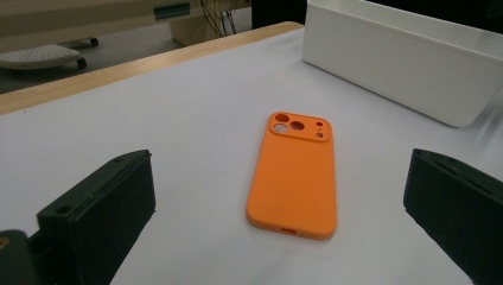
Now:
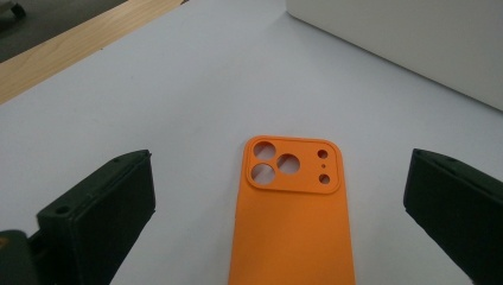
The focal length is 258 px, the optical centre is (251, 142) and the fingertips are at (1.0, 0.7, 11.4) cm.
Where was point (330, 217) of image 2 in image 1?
[321, 153]
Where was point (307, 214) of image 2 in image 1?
[307, 149]
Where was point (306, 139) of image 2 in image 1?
[309, 116]
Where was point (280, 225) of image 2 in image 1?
[289, 152]
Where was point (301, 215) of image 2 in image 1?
[303, 150]
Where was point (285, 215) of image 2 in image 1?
[292, 148]
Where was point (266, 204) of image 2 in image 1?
[281, 142]
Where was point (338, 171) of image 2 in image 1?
[328, 132]
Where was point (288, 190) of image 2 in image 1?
[296, 136]
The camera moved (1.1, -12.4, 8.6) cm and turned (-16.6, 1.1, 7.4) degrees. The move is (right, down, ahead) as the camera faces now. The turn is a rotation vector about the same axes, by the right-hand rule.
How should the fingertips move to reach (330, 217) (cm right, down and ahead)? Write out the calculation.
Match in image 1: (321, 153)
Lens distortion: small
With the camera's turn undone = (321, 153) rotated by (16.6, -1.1, -7.4) degrees = (314, 68)
Disparity in y = 68 − 217 = -149 px
Pixels from centre = 68 − 142 = -74 px
Depth = (focal length × move down − pixels from centre × move ahead) / disparity = (258 × (-12.4) − (-74) × 8.6) / (-149) = (-3199.2 − (-636.4)) / (-149) = -2562.8 / (-149) = 17.2 cm
Right of the camera = (x − centre x) × depth / focal length = (330 − 251) × 17.2 / 258 = 5.3 cm
Down from the camera = (y − centre y) × depth / focal length = (217 − 142) × 17.2 / 258 = 5.0 cm
From the fingertips = (right, down, depth) − fingertips = (5.3, 5.0, 17.2) − (1.0, 0.7, 11.4) = (4.3, 4.3, 5.8) cm
Would closing now pinch that exact spot? no
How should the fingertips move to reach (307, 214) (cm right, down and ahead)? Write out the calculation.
Match in image 1: (307, 149)
Lens distortion: small
With the camera's turn undone = (307, 149) rotated by (16.6, -1.1, -7.4) degrees = (299, 66)
Disparity in y = 66 − 214 = -148 px
Pixels from centre = 66 − 142 = -76 px
Depth = (focal length × move down − pixels from centre × move ahead) / disparity = (258 × (-12.4) − (-76) × 8.6) / (-148) = (-3199.2 − (-653.6)) / (-148) = -2545.6 / (-148) = 17.2 cm
Right of the camera = (x − centre x) × depth / focal length = (307 − 251) × 17.2 / 258 = 3.7 cm
Down from the camera = (y − centre y) × depth / focal length = (214 − 142) × 17.2 / 258 = 4.8 cm
From the fingertips = (right, down, depth) − fingertips = (3.7, 4.8, 17.2) − (1.0, 0.7, 11.4) = (2.7, 4.1, 5.8) cm
Would closing now pinch that exact spot? no
